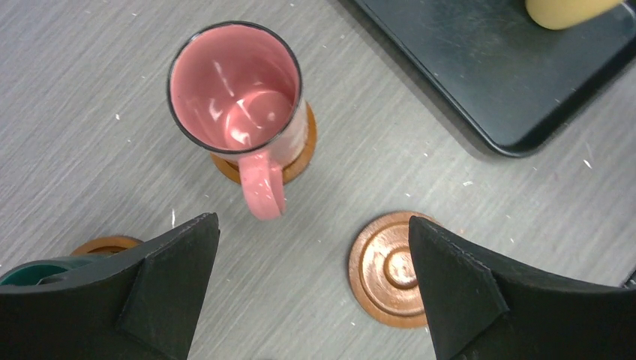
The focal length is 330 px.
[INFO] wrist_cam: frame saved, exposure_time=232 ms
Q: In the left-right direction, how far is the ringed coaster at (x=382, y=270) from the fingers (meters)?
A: Right 0.065 m
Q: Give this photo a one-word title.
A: Coasters
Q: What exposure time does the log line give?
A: 232 ms
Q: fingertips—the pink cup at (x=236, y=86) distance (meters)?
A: 0.184 m
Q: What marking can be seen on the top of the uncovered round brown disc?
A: concentric rings
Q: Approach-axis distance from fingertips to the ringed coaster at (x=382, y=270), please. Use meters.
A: 0.052 m
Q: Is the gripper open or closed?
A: The gripper is open.
